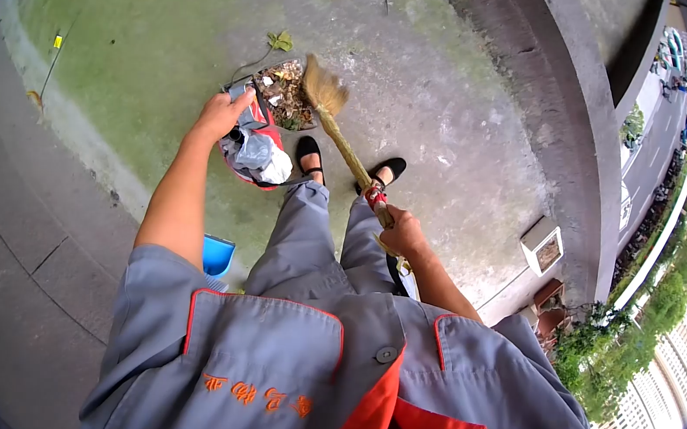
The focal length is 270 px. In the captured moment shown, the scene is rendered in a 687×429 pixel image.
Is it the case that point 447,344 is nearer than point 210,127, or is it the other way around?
point 447,344

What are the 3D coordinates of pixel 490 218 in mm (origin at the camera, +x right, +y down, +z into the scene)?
(798, 27, 1303)

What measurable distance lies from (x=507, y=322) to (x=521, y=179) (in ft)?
4.111

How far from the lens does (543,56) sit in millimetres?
695

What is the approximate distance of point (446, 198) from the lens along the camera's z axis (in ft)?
3.930

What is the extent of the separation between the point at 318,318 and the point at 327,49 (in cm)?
94.4

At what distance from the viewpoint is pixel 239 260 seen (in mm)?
1186

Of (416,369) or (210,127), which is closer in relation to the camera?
(416,369)

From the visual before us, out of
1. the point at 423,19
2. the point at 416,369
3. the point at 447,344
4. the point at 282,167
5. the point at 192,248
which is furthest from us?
the point at 423,19

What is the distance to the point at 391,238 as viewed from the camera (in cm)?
48.2

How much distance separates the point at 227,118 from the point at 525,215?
157.5 centimetres

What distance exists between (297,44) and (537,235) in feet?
5.349

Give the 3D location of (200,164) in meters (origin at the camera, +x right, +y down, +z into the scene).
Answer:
(-0.183, -0.064, 0.304)

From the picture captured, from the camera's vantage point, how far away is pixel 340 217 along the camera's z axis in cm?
116.3

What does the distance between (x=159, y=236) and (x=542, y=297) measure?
8.620 feet

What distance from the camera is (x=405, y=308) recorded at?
26.4cm

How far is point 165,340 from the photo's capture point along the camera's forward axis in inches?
5.87

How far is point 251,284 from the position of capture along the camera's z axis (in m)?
0.462

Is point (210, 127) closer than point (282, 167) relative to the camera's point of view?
Yes

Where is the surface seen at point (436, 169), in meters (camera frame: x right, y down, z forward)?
(0.411, -0.197, 1.118)

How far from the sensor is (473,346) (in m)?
0.195

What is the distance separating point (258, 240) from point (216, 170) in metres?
0.372

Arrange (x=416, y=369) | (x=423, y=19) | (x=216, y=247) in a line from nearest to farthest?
(x=416, y=369) < (x=423, y=19) < (x=216, y=247)
